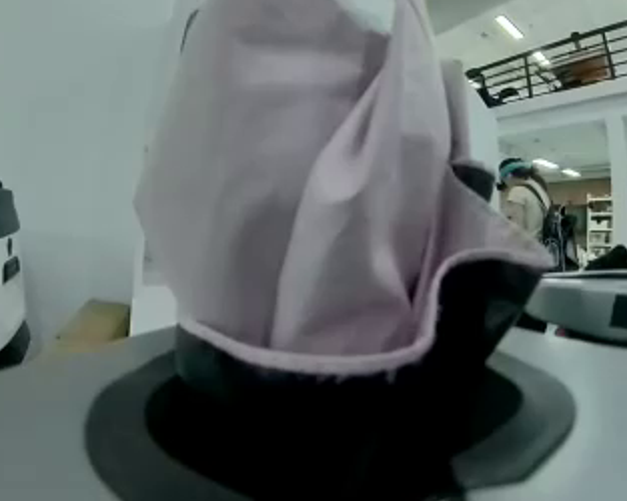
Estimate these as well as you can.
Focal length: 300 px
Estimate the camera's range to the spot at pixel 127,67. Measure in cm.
90.5

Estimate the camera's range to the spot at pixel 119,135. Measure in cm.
96.1

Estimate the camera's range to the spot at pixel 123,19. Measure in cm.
83.4

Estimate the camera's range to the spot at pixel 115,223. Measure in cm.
103.0

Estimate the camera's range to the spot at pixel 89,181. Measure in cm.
96.1

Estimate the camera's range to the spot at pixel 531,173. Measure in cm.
163.1

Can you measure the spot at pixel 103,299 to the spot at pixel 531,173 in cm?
236.0

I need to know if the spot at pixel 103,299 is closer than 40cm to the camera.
No

